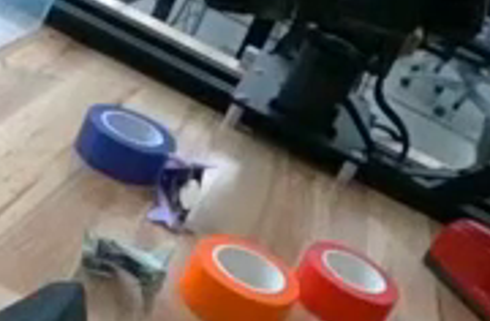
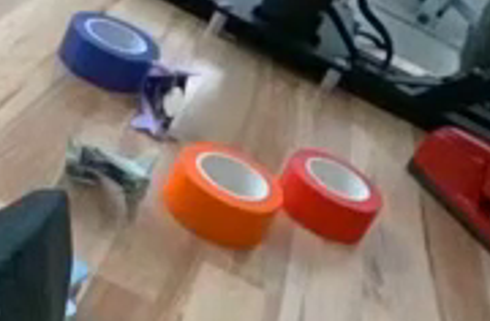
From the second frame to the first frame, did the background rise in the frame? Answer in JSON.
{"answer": "no"}
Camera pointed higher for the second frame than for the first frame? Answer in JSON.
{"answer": "no"}
